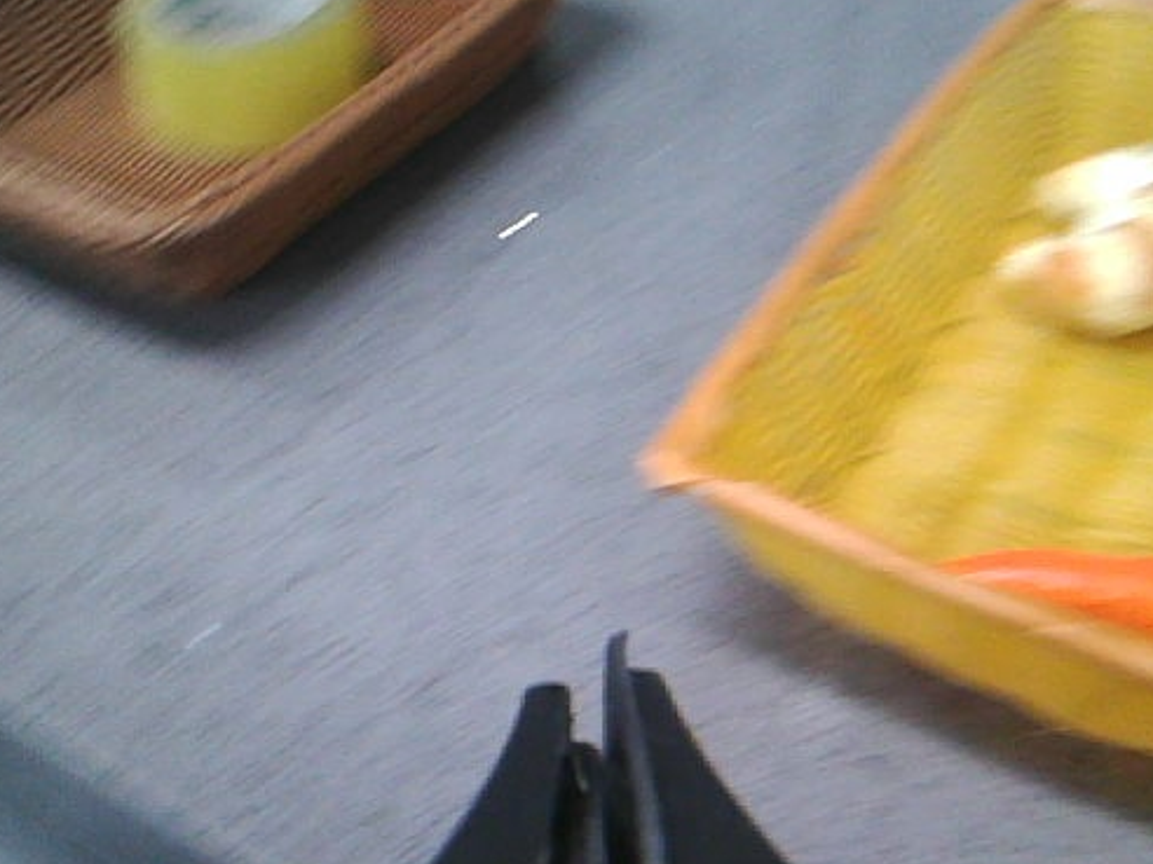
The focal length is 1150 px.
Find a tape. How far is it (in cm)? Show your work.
Pixel: (242, 40)
Endpoints: (124, 70), (369, 29)
Size in pixels = sqrt((369 - 124)**2 + (70 - 29)**2) = 248 px
Real size ~ 11.8 cm
Depth = focal length * real size / size in pixels = 1150 * 11.8 / 248 = 54.7 cm
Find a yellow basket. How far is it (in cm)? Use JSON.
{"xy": [882, 427], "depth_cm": 41.8}
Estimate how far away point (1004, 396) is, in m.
0.431
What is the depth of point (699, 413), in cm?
33.3
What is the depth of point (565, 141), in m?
0.585
